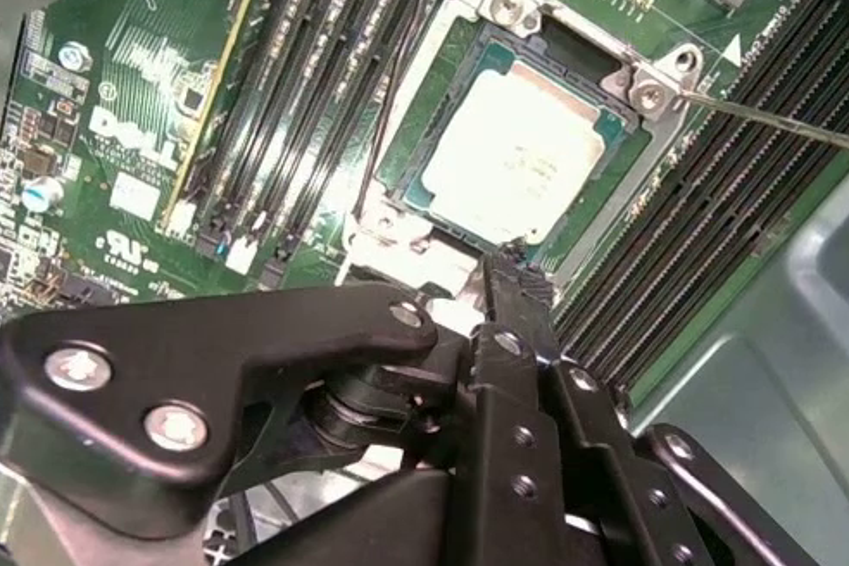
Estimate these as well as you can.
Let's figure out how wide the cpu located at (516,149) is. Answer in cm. 4.2cm.
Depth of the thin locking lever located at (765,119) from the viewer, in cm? 15.0cm.
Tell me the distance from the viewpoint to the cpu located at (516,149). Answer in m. 0.193m.
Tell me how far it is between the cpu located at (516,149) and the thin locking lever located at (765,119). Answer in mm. 67mm.
